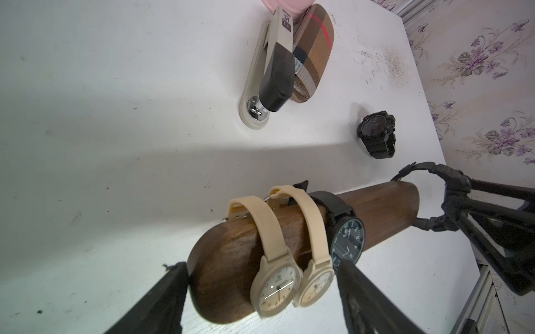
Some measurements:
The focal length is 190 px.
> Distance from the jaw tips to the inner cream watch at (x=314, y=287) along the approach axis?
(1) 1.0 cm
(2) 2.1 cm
1
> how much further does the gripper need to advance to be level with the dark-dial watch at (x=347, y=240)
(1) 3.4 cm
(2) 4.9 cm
1
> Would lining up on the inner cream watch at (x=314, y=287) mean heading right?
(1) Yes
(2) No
1
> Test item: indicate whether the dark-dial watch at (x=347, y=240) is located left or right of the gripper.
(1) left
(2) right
2
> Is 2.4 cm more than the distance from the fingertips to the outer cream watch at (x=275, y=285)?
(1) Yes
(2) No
1
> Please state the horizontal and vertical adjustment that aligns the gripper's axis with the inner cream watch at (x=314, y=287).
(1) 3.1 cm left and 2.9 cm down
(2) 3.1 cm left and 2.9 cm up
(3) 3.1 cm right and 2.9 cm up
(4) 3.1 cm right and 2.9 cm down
4
